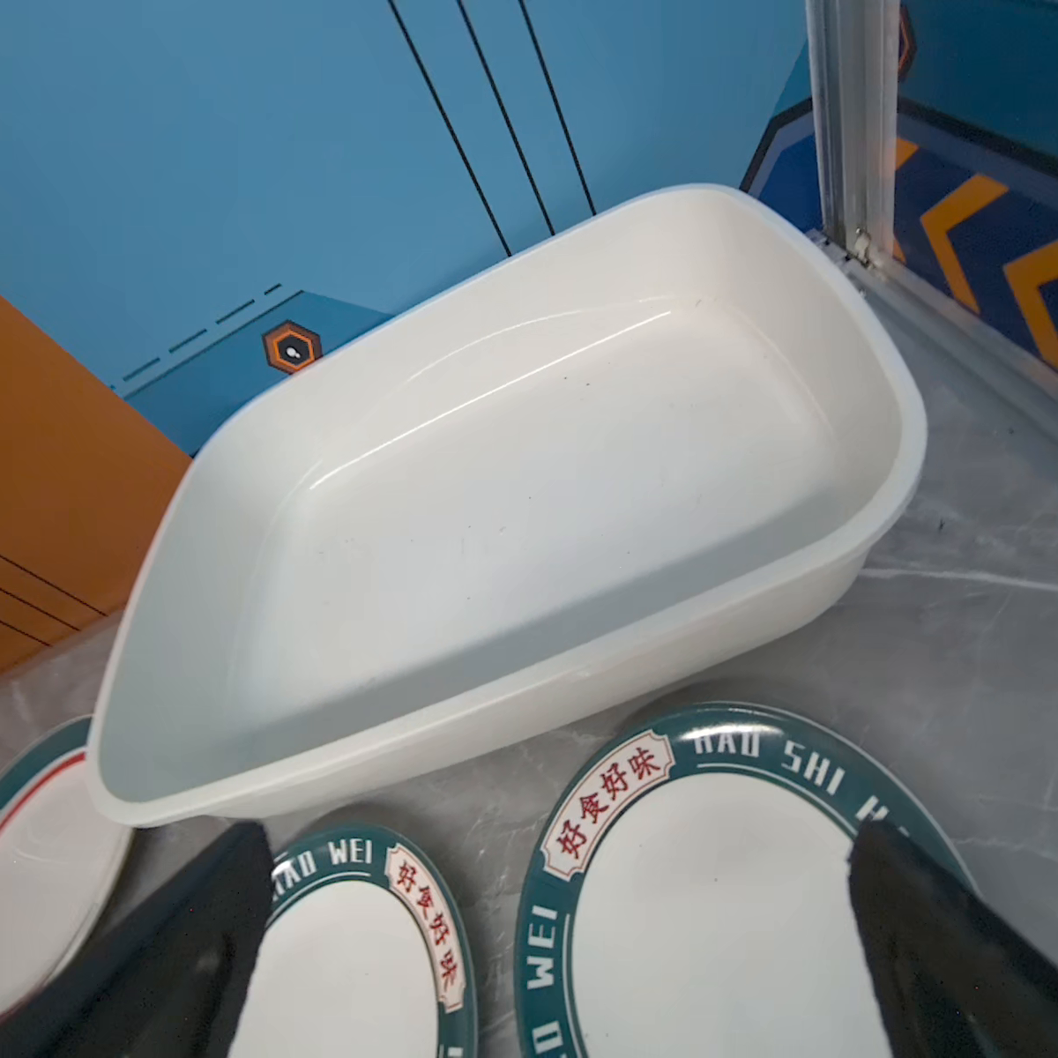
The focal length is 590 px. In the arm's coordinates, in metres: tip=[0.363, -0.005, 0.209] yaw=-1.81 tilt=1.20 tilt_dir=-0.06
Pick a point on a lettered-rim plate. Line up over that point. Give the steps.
Lettered-rim plate: pixel (711, 923)
Spot straight below the gripper: (758, 964)
Gap right in the picture ≈ -0.016 m
Gap up in the picture ≈ 0.014 m
Picture right, in the arm's axes = (cos(yaw), sin(yaw)) = (cos(-1.81), sin(-1.81)) = (-0.237, -0.972)
Picture up, in the arm's axes = (-sin(yaw), cos(yaw)) = (0.972, -0.237)
Move = gap right × picture right + gap up × picture up = -0.016 × (-0.237, -0.972) + 0.014 × (0.972, -0.237) = (0.017, 0.012) m
Target = tip + move = (0.363, -0.005) + (0.017, 0.012) = (0.380, 0.007) m
Distance to move = √(0.017² + 0.012²) = 0.021 m
Lined up already (within 0.02 m)? 0.021 ≥ 0.02, so no
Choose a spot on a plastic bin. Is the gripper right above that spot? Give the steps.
Plastic bin: pixel (508, 513)
Spot straight below the gripper: (758, 964)
Gap right in the picture ≈ -0.119 m
Gap up in the picture ≈ 0.250 m
Picture right, in the arm's axes = (cos(yaw), sin(yaw)) = (cos(-1.81), sin(-1.81)) = (-0.237, -0.972)
Picture up, in the arm's axes = (-sin(yaw), cos(yaw)) = (0.972, -0.237)
Move = gap right × picture right + gap up × picture up = -0.119 × (-0.237, -0.972) + 0.250 × (0.972, -0.237) = (0.271, 0.056) m
Target = tip + move = (0.363, -0.005) + (0.271, 0.056) = (0.634, 0.051) m
Distance to move = √(0.271² + 0.056²) = 0.277 m
Lined up (within 0.02 m)? 0.277 ≥ 0.02, so no
